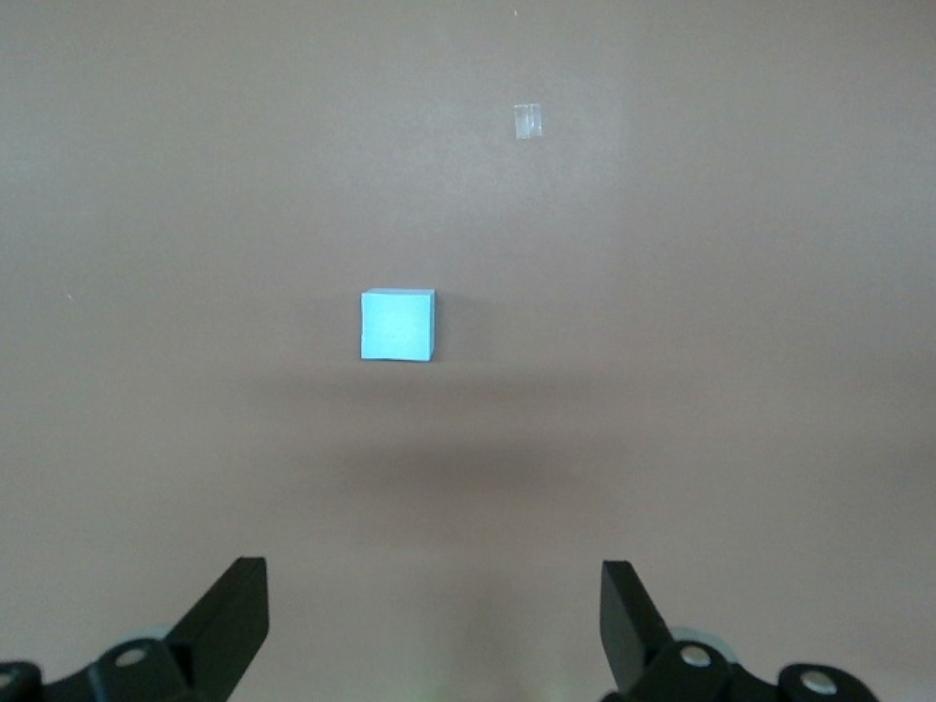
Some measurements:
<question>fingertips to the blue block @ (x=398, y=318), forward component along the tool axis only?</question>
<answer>14.4 inches</answer>
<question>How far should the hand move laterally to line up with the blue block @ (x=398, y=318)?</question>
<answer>Left 2.3 inches</answer>
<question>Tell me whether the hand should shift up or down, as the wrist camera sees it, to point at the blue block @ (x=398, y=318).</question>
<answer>Up</answer>
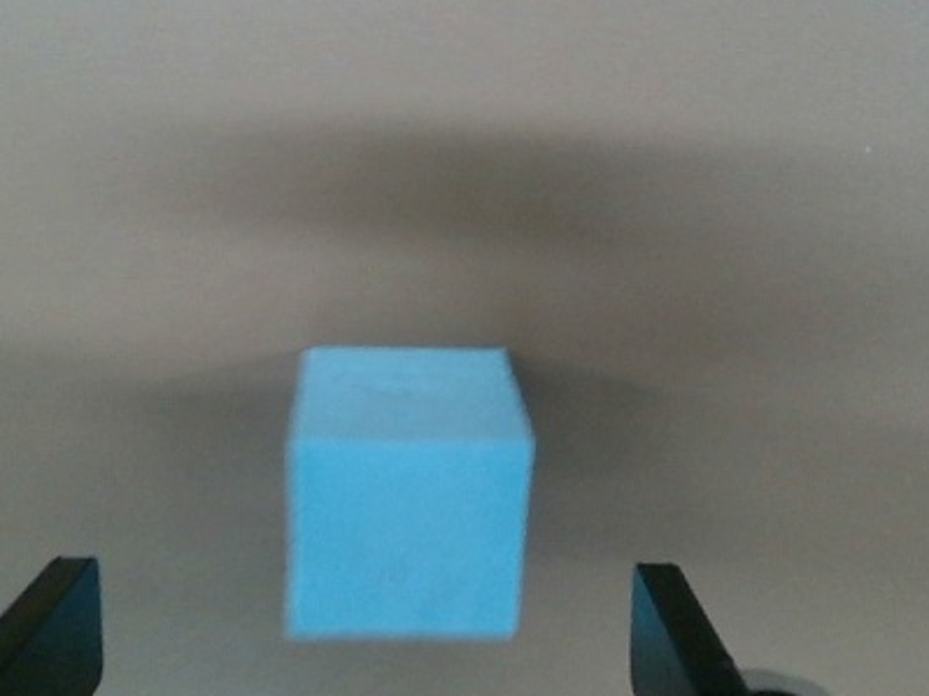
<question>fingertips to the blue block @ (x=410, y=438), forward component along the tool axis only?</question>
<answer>1.6 inches</answer>
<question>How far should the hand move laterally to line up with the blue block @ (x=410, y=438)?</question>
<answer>Right 0.3 inches</answer>
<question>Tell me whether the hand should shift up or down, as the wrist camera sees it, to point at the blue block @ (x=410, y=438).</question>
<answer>Up</answer>
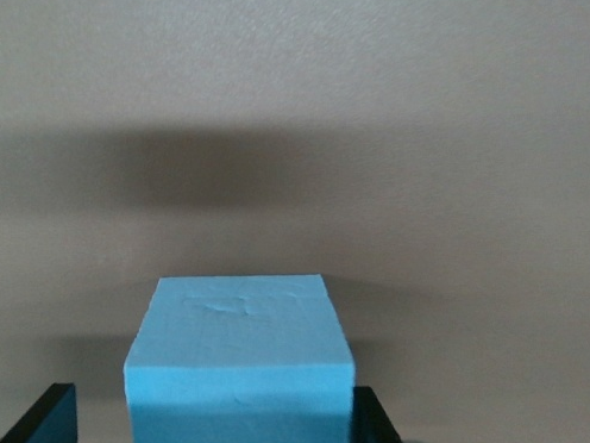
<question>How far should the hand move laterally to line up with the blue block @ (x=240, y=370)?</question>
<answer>Right 0.4 inches</answer>
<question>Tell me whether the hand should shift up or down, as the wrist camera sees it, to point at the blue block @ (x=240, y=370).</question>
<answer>Up</answer>
